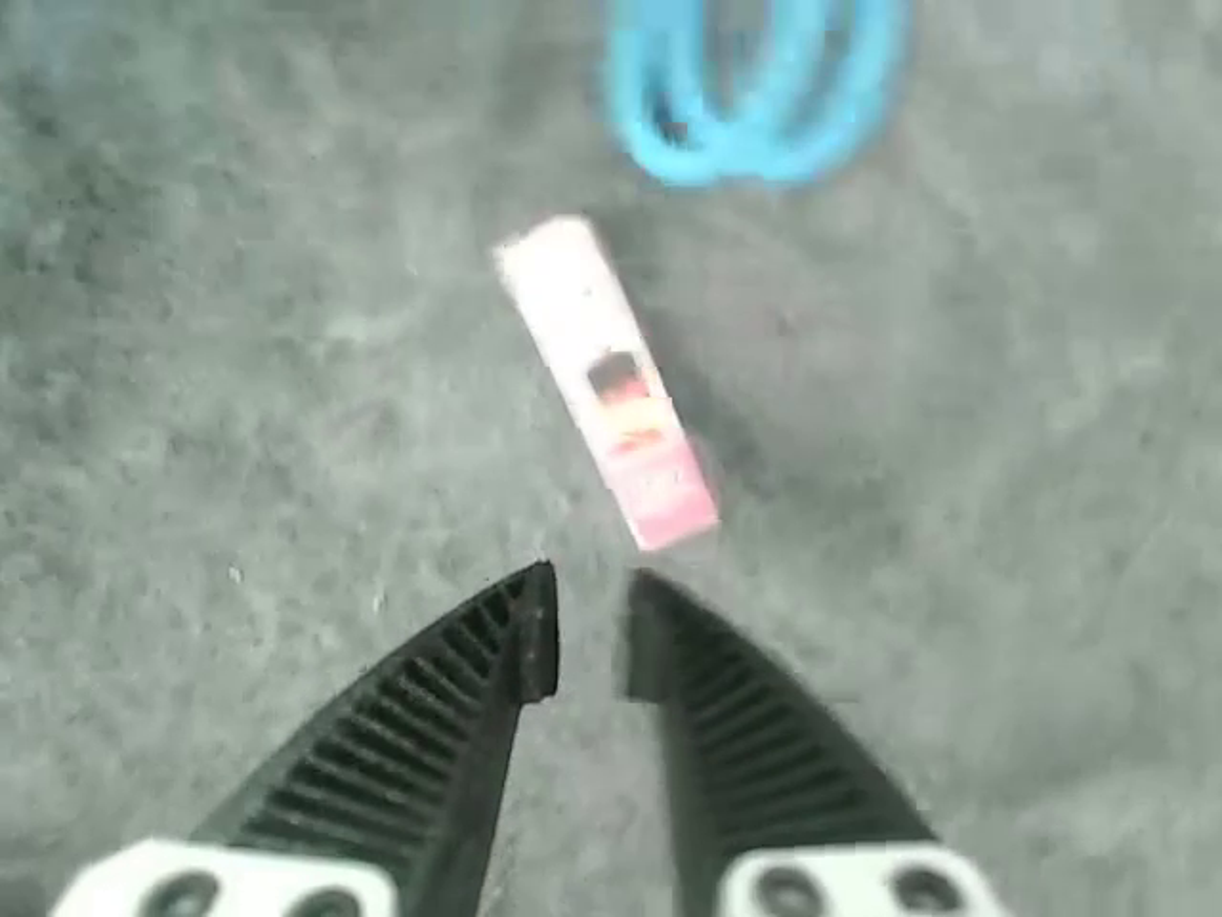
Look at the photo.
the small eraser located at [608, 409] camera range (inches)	6
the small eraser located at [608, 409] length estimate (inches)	3
